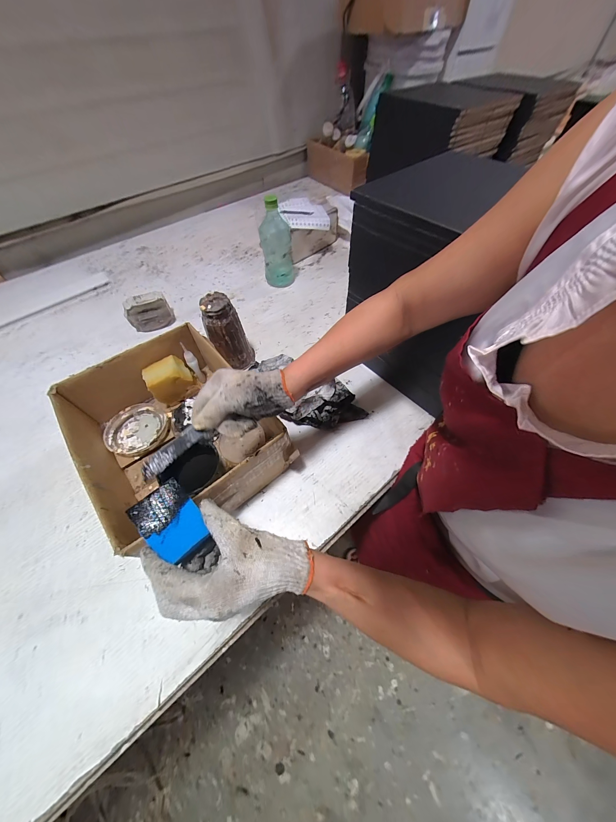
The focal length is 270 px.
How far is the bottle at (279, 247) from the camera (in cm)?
71.4
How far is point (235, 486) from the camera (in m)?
0.39
